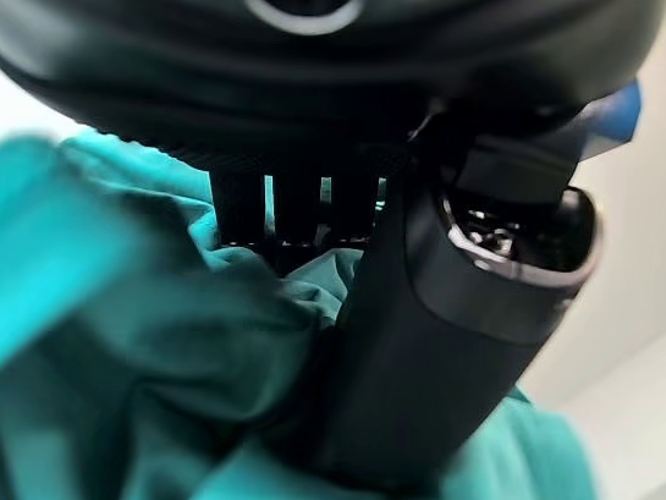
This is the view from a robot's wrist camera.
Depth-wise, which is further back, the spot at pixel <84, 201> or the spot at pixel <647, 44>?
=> The spot at pixel <84, 201> sits farther back.
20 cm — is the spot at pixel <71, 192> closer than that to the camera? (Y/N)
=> Y
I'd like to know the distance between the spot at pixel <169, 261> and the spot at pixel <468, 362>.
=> ~6.6 cm
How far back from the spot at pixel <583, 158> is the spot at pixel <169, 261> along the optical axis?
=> Depth difference is 2.4 cm.
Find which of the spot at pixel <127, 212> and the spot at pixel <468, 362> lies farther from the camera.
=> The spot at pixel <127, 212> is the more distant one.
